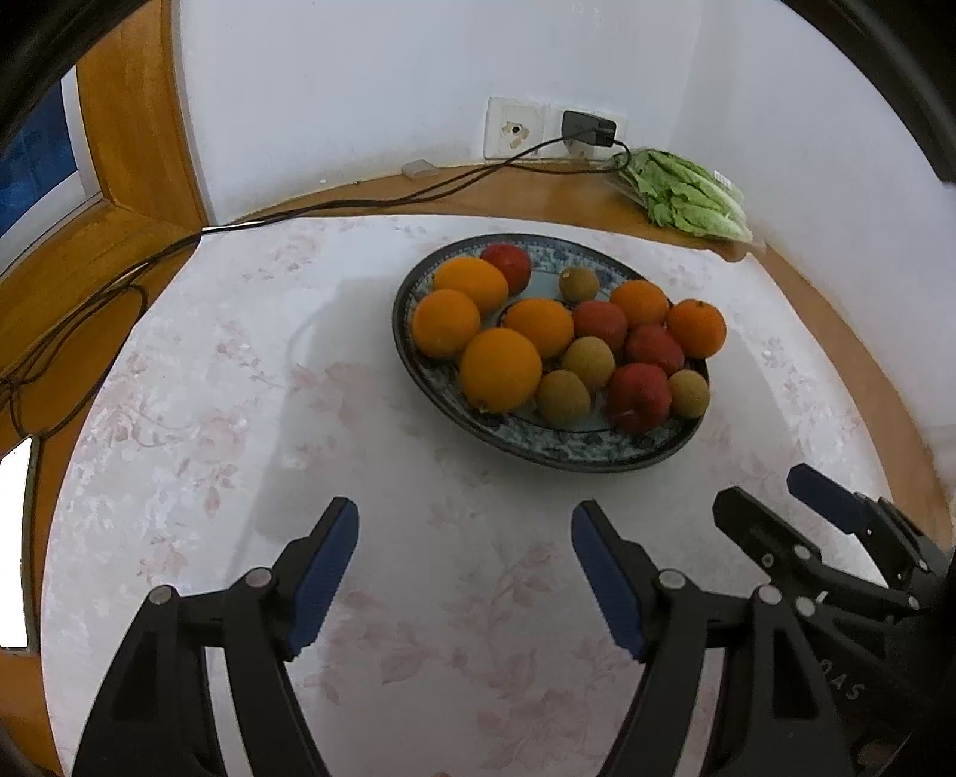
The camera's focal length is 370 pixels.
the orange at column 499, row 370 distance from lens (m) = 0.140
Distance (the orange at column 499, row 370, the blue floral-rimmed ceramic plate at column 592, row 446) (m) = 0.053
the orange at column 499, row 370 aperture needed (m) = 0.033
